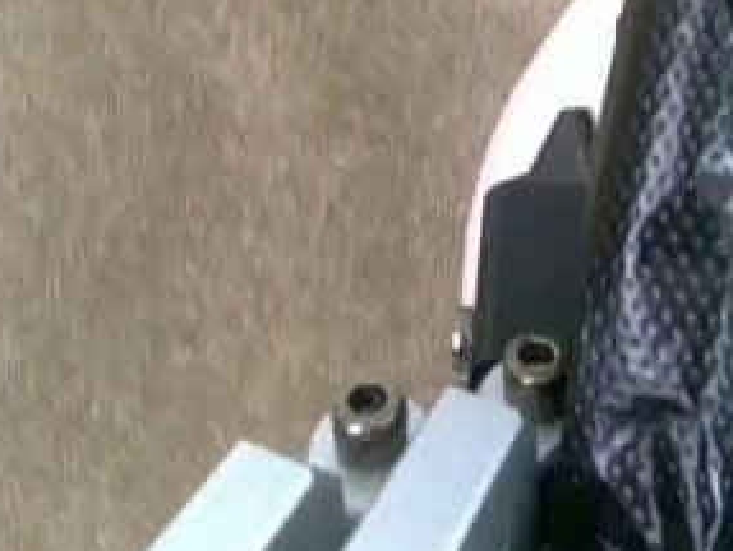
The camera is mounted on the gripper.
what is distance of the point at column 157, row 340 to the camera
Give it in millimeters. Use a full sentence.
From the lens, the point at column 157, row 340 is about 387 millimeters away.
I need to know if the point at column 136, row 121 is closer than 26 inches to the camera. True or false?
True.
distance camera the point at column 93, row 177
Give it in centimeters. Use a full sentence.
In this image, the depth of the point at column 93, row 177 is roughly 38.7 centimeters.
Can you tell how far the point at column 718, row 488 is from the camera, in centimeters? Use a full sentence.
In camera coordinates, the point at column 718, row 488 has a depth of 8.2 centimeters.
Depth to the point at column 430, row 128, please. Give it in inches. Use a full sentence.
The point at column 430, row 128 sits 17.3 inches from the camera.
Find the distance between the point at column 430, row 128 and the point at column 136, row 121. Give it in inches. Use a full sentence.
Going straight from the point at column 430, row 128 to the point at column 136, row 121 covers 5.6 inches.
